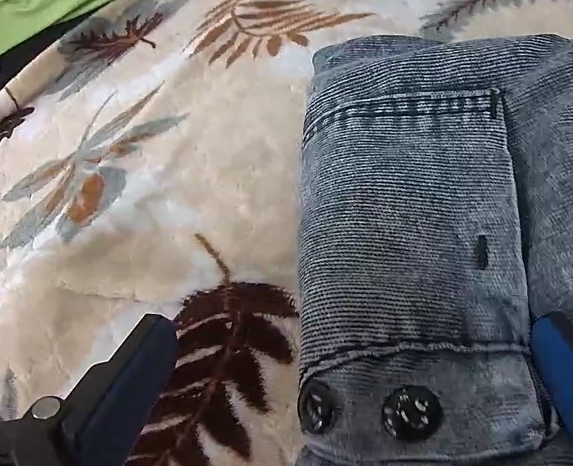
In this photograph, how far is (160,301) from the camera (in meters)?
0.185

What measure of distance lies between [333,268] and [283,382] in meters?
0.057

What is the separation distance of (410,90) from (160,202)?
0.465 ft

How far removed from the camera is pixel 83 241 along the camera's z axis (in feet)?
0.688

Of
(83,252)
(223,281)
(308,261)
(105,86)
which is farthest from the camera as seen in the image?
(105,86)

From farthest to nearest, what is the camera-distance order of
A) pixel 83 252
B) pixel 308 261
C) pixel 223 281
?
1. pixel 83 252
2. pixel 223 281
3. pixel 308 261

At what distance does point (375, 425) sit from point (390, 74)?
4.88 inches

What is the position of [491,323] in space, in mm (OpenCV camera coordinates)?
(52, 24, 98)

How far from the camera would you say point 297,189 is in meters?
0.200

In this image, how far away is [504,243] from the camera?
108mm

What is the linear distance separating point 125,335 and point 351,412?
0.406 ft

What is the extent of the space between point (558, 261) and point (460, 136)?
5.4 centimetres

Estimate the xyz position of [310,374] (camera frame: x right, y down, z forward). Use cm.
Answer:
(0.5, 3.6, 10.5)

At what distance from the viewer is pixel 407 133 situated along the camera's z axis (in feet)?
0.444

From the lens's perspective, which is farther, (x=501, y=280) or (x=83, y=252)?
(x=83, y=252)

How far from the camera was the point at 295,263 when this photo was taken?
177 mm

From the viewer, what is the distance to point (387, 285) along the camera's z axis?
0.362ft

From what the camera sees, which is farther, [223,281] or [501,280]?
[223,281]

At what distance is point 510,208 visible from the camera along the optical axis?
0.113 meters

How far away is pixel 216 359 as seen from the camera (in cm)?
16.3

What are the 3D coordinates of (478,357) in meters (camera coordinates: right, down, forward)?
(0.047, 0.032, 0.094)

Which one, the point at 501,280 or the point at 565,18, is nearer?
the point at 501,280

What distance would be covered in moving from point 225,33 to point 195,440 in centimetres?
28.4
